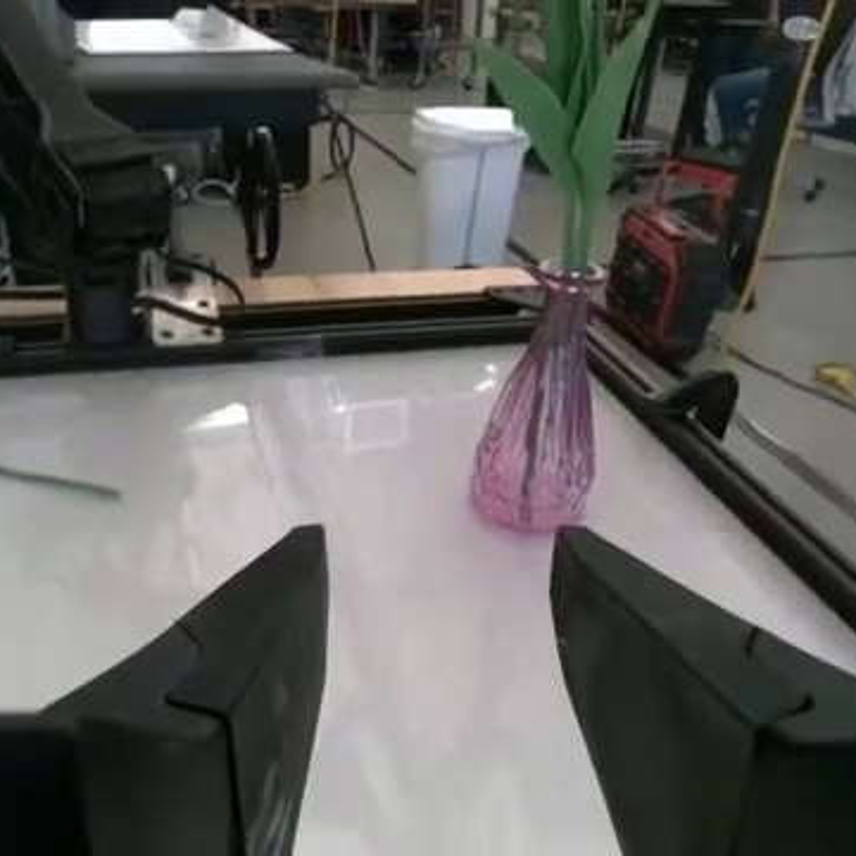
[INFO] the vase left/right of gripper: Right
